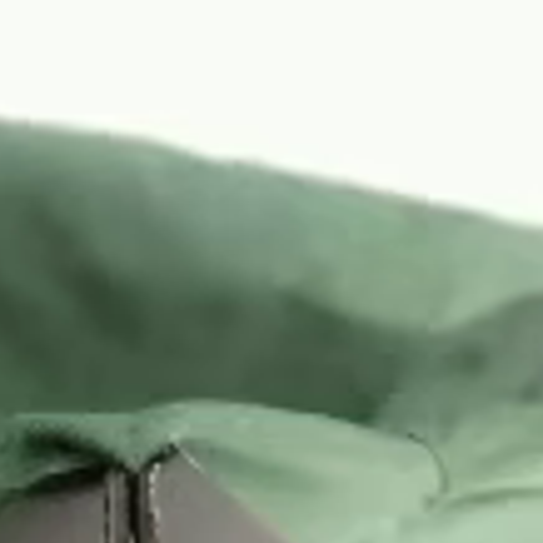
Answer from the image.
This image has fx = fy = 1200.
**Question:** From the camera, how far is point column 107, row 17, in centimeters?
**Answer:** 23.3 cm

**Question:** Can you tell me whether point column 445, row 7 or point column 82, row 42 is closer to the camera?
**Answer:** point column 82, row 42

**Question:** Depth of point column 376, row 102 from the viewer, in centimeters?
**Answer:** 30.8 cm

